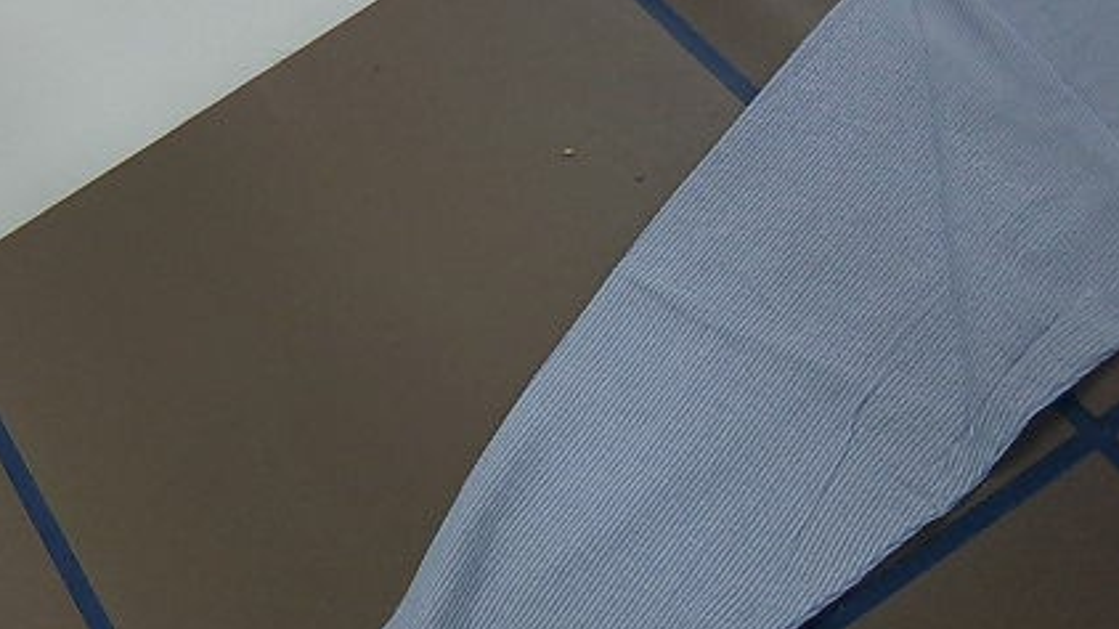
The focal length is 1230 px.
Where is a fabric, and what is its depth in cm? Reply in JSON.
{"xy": [971, 184], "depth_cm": 57.0}
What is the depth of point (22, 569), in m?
0.58
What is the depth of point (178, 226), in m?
0.64
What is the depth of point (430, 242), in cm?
61.1
